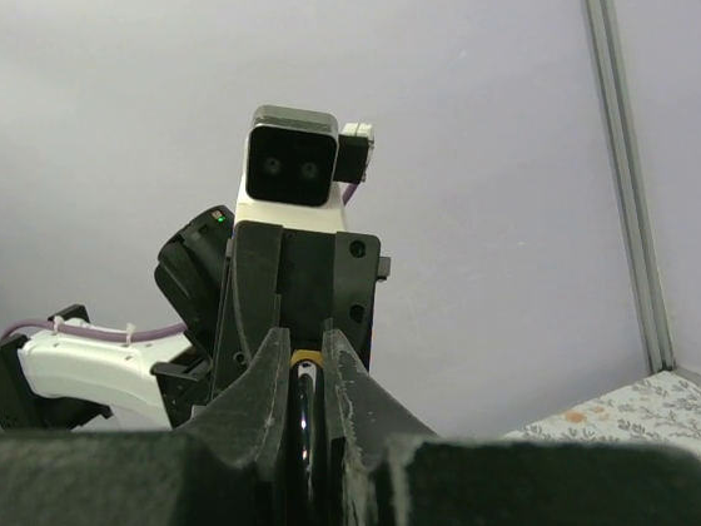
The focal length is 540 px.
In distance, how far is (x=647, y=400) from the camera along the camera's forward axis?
85.9 cm

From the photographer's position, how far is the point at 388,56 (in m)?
0.79

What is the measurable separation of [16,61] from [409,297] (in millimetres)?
643

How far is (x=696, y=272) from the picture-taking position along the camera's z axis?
84.1 cm

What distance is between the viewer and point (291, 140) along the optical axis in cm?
25.2

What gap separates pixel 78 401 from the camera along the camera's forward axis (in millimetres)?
494

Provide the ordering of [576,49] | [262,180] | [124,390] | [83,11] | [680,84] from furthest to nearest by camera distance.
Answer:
[576,49] → [680,84] → [83,11] → [124,390] → [262,180]

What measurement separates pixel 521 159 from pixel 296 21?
0.40 metres

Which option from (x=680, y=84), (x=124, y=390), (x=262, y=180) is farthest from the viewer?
(x=680, y=84)

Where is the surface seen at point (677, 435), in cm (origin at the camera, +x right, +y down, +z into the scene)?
(44.6, 23.6, 76.3)

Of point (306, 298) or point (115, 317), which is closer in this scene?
point (306, 298)

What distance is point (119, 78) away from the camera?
28.10 inches

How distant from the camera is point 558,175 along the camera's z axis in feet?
2.89

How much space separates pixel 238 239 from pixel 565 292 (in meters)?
0.79

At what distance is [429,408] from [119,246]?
549 mm

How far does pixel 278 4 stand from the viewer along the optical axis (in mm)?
745

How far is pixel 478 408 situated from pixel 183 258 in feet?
2.34

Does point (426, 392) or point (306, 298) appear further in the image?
point (426, 392)

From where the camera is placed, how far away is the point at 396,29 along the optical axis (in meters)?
0.79

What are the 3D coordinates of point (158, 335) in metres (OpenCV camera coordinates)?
(-0.153, 0.057, 0.420)

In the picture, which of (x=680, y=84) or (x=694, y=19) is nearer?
(x=694, y=19)

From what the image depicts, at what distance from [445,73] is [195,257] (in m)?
0.60

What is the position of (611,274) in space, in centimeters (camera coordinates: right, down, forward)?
(43.2, 2.0, 93.0)
